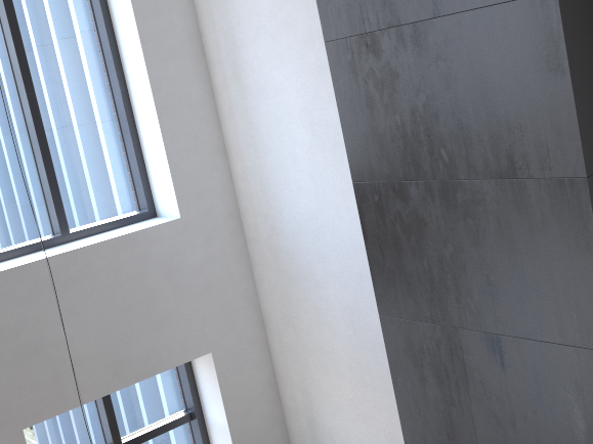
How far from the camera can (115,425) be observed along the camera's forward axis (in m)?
6.28

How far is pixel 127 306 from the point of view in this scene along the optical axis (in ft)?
19.5

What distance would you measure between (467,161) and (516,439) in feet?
4.39

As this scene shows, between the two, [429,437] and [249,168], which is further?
[249,168]

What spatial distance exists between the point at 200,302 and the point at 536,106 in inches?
128

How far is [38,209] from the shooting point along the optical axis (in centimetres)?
607

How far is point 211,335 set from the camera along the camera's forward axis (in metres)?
6.28

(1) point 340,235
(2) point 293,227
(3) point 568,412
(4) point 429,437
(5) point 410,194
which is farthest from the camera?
(2) point 293,227

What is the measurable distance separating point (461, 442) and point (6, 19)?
3.77m

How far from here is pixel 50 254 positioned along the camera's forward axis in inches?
225

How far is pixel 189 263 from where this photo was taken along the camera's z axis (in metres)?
6.18

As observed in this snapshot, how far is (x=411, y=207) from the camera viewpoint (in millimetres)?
4398

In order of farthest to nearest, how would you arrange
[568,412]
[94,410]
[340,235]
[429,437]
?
1. [94,410]
2. [340,235]
3. [429,437]
4. [568,412]

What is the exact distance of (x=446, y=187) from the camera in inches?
164

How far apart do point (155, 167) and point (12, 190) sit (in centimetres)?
91

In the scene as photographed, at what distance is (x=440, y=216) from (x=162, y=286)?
8.00 ft

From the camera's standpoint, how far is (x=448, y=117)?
4.02 m

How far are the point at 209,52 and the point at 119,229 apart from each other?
4.36ft

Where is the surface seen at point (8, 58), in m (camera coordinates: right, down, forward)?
(-1.83, -1.05, 5.93)

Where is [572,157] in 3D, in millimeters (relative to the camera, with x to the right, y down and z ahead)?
(1093, -257, 3525)

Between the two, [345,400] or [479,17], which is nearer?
[479,17]

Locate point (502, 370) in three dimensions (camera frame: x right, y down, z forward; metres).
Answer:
(0.96, 0.69, 4.18)

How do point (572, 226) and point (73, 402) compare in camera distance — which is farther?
point (73, 402)
